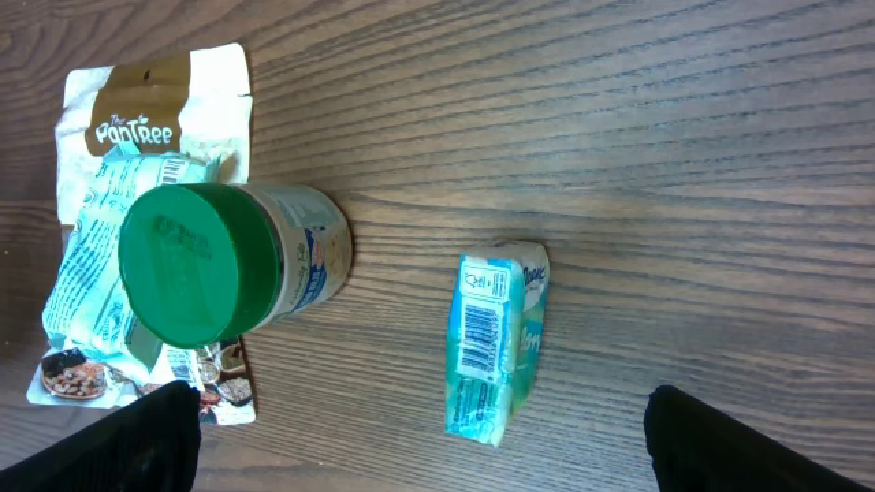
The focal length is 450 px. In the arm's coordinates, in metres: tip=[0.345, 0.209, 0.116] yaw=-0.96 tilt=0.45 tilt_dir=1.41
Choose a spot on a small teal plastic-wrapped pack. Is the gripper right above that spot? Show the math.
Small teal plastic-wrapped pack: at (495, 343)
Going straight down, the gripper lands at: (499, 317)
Error right in the image ≈ -0.001 m
Error up in the image ≈ -0.010 m
Image right, in the arm's axes = (cos(yaw), sin(yaw)) = (cos(-0.96), sin(-0.96)) = (0.574, -0.819)
Image up, in the arm's axes = (-sin(yaw), cos(yaw)) = (0.819, 0.574)
Move = error right × image right + error up × image up = -0.001 × (0.574, -0.819) + (-0.010) × (0.819, 0.574) = (-0.009, -0.005) m
Target = tip + move = (0.345, 0.209) + (-0.009, -0.005) = (0.336, 0.204) m
Distance to move = √((-0.009)² + (-0.005)²) = 0.010 m
Lined up (within 0.02 m)? 0.010 < 0.02, so yes
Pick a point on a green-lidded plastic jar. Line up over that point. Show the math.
Green-lidded plastic jar: at (207, 267)
Going straight down, the gripper lands at: (499, 317)
Error right in the image ≈ -0.106 m
Error up in the image ≈ 0.017 m
Image right, in the arm's axes = (cos(yaw), sin(yaw)) = (cos(-0.96), sin(-0.96)) = (0.574, -0.819)
Image up, in the arm's axes = (-sin(yaw), cos(yaw)) = (0.819, 0.574)
Move = error right × image right + error up × image up = -0.106 × (0.574, -0.819) + 0.017 × (0.819, 0.574) = (-0.047, 0.097) m
Target = tip + move = (0.345, 0.209) + (-0.047, 0.097) = (0.298, 0.306) m
Distance to move = √((-0.047)² + 0.097²) = 0.108 m
Lined up to begin with (within 0.02 m)? 0.108 ≥ 0.02, so no
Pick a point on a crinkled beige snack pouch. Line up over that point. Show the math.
Crinkled beige snack pouch: at (152, 125)
Going straight down, the gripper lands at: (499, 317)
Error right in the image ≈ -0.219 m
Error up in the image ≈ 0.085 m
Image right, in the arm's axes = (cos(yaw), sin(yaw)) = (cos(-0.96), sin(-0.96)) = (0.574, -0.819)
Image up, in the arm's axes = (-sin(yaw), cos(yaw)) = (0.819, 0.574)
Move = error right × image right + error up × image up = -0.219 × (0.574, -0.819) + 0.085 × (0.819, 0.574) = (-0.056, 0.228) m
Target = tip + move = (0.345, 0.209) + (-0.056, 0.228) = (0.289, 0.437) m
Distance to move = √((-0.056)² + 0.228²) = 0.235 m
Lined up to begin with (within 0.02 m)? 0.235 ≥ 0.02, so no
